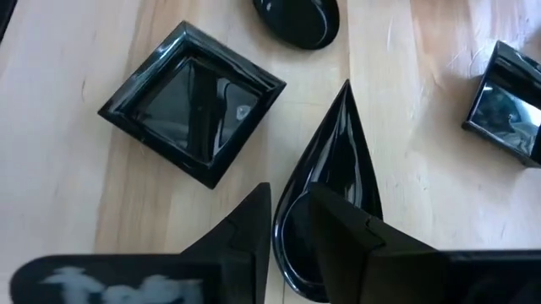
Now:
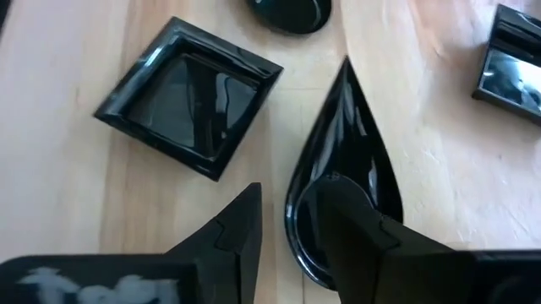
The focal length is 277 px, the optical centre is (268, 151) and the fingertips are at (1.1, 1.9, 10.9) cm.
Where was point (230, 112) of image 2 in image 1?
[229, 119]
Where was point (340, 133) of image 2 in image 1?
[333, 151]
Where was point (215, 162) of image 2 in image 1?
[212, 169]
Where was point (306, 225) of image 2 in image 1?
[291, 242]
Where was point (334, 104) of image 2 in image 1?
[332, 121]
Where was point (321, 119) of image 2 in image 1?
[319, 135]
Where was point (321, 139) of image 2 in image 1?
[316, 155]
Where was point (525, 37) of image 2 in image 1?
[519, 74]
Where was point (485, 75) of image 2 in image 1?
[477, 107]
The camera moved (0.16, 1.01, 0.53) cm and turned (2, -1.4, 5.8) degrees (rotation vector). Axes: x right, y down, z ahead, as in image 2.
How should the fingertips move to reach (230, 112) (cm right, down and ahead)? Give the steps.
Same point in image 1: (229, 119)
Lens distortion: small
Without the rotation = (229, 119) rotated by (-2, 1.4, -5.8) degrees = (233, 133)
Parallax in y = 133 - 112 = 21 px
Pixels from centre = 133 - 151 = -18 px
Depth = (focal length * move down - pixels from centre * move ahead) / parallax = (277 * 1.01 - (-18) * 0.53) / 21 = (279.77 - (-9.54)) / 21 = 289.31 / 21 = 13.8 cm
Right of the camera = (x - centre x) * depth / focal length = (230 - 268) * 13.8 / 277 = -1.9 cm
Down from the camera = (y - centre y) * depth / focal length = (112 - 151) * 13.8 / 277 = -1.9 cm
Offset = (right, down, depth) - fingertips = (-1.9, -1.9, 13.8) - (1.1, 1.9, 10.9) = (-3.0, -3.8, 2.9) cm
Is that point where the fingertips would close? no
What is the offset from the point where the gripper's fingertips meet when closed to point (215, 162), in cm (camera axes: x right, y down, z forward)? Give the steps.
Same point in image 1: (212, 169)
Lens distortion: small
Without the rotation = (212, 169) rotated by (-2, 1.4, -5.8) degrees = (221, 184)
Parallax in y = 184 - 162 = 22 px
Pixels from centre = 184 - 151 = 33 px
Depth = (focal length * move down - pixels from centre * move ahead) / parallax = (277 * 1.01 - 33 * 0.53) / 22 = (279.77 - 17.49) / 22 = 262.28 / 22 = 11.9 cm
Right of the camera = (x - centre x) * depth / focal length = (215 - 268) * 11.9 / 277 = -2.3 cm
Down from the camera = (y - centre y) * depth / focal length = (162 - 151) * 11.9 / 277 = 0.5 cm
Offset = (right, down, depth) - fingertips = (-2.3, 0.5, 11.9) - (1.1, 1.9, 10.9) = (-3.4, -1.4, 1.0) cm
Is that point where the fingertips would close? maybe
